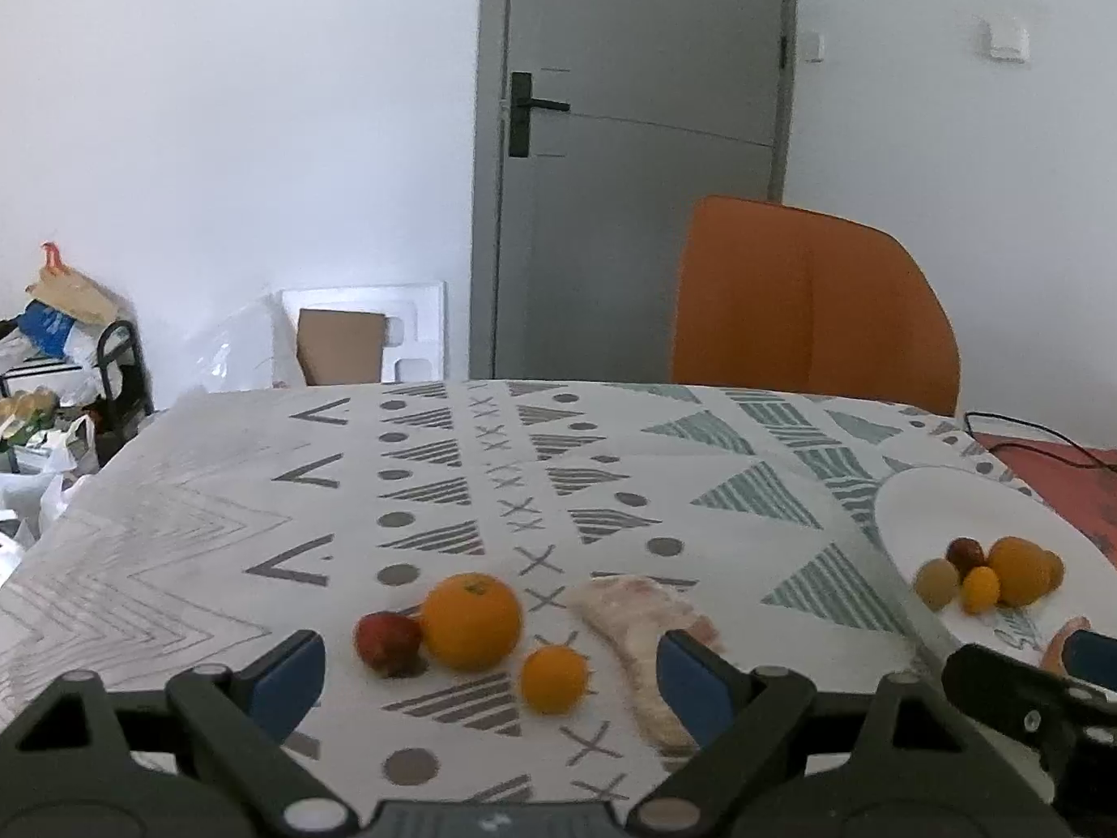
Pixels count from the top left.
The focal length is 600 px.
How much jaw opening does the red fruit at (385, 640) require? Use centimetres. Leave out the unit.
2.5
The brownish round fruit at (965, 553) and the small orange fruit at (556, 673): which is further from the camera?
brownish round fruit
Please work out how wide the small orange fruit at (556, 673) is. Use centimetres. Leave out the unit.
2.4
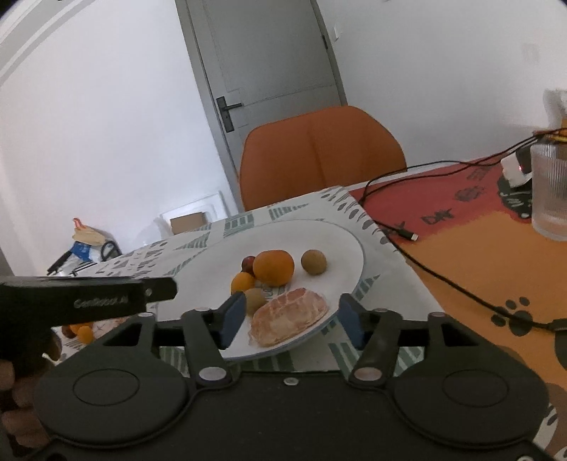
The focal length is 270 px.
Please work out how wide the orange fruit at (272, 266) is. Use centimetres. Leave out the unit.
4.1
